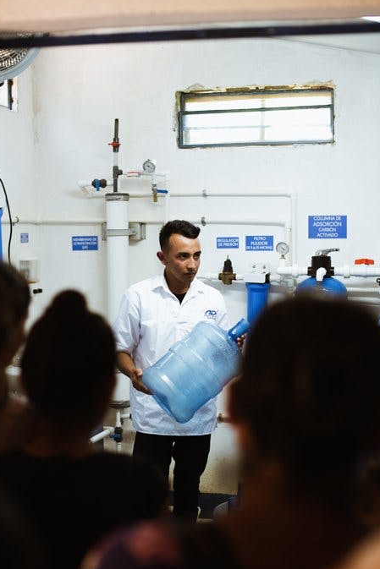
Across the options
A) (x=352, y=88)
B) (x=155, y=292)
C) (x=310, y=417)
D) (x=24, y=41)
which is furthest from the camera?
(x=352, y=88)

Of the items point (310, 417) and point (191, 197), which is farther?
point (191, 197)

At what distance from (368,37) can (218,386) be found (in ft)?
6.65

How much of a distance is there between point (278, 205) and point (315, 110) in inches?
23.8

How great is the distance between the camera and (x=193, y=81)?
3717 mm

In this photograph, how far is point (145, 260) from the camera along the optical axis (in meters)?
3.86

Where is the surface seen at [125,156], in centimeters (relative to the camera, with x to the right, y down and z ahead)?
(-40, -80, 381)

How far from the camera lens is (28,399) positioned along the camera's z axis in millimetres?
888

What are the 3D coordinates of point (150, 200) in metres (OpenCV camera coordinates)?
(-0.25, -0.53, 3.81)

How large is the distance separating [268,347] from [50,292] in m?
3.53

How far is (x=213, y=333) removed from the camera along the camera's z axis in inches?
102

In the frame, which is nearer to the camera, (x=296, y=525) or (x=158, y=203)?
(x=296, y=525)

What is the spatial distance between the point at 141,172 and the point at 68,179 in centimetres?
57

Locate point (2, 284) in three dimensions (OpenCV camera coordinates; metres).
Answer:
(-0.29, 0.00, 0.95)

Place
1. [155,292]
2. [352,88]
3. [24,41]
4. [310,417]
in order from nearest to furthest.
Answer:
[310,417] → [24,41] → [155,292] → [352,88]

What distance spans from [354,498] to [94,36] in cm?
115

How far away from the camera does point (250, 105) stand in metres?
3.72

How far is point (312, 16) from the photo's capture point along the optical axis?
1.35m

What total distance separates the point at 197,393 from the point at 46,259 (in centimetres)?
192

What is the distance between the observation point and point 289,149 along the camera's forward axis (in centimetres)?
366

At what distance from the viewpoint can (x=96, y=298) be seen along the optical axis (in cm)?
395

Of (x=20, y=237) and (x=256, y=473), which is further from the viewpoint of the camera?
(x=20, y=237)

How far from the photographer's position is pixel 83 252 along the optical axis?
3948 millimetres
